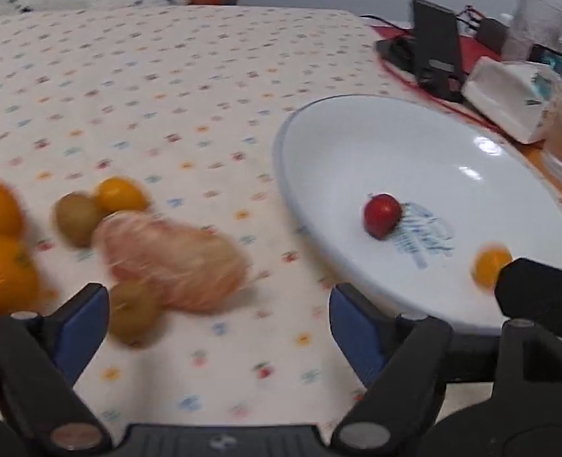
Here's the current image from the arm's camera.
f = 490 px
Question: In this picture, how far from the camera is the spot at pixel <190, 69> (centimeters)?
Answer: 39.9 cm

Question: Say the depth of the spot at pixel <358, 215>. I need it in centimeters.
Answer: 30.0 cm

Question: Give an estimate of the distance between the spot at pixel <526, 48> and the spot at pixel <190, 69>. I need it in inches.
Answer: 16.5 in

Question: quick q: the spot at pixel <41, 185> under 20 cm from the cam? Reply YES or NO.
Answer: NO

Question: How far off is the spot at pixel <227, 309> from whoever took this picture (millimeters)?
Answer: 234 mm

